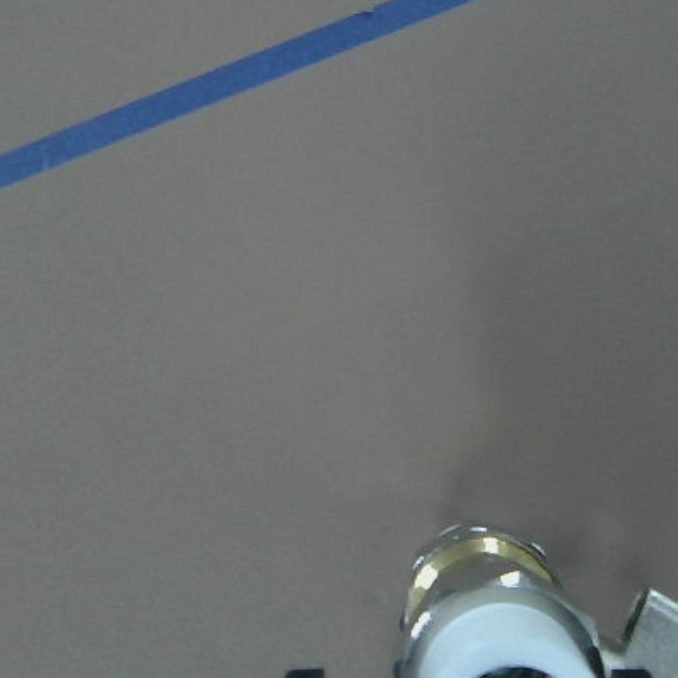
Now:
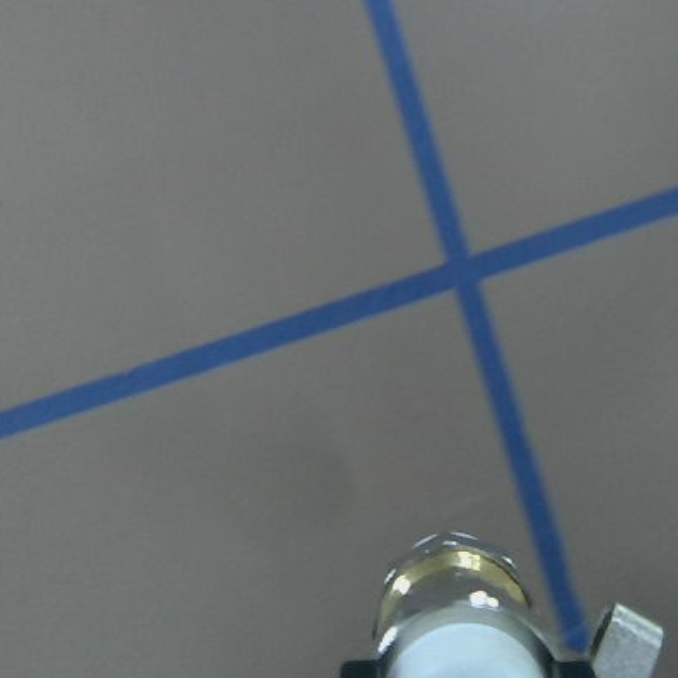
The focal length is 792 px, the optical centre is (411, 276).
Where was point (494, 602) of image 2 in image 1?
moved
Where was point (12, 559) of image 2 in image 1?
[240, 252]
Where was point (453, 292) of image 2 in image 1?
out of view
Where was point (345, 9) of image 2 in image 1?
out of view
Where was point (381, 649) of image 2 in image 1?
moved
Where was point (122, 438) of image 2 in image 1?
[363, 98]
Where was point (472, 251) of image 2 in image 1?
out of view
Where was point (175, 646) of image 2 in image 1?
[453, 339]
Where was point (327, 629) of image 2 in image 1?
[639, 303]
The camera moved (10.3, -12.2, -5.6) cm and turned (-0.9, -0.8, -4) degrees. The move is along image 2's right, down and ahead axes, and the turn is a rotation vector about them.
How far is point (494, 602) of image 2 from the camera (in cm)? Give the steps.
Same point in image 1: it moved, so can't triangulate
Estimated depth ≈ 18.0 cm
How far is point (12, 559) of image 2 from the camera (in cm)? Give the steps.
Same point in image 1: (240, 252)
Lens distortion: small
Without the rotation = (240, 252) rotated by (0.9, 0.8, 4) degrees = (254, 228)
Parallax in y = 228 - 559 = -331 px
Pixels from centre = 228 - 276 = -48 px
Depth = (focal length · move down - pixels from centre · move ahead) / parallax = (792 · (-12.2) - (-48) · (-5.6)) / (-331) = (-9662.4 - 268.8) / (-331) = -9931.2 / (-331) = 30.0 cm
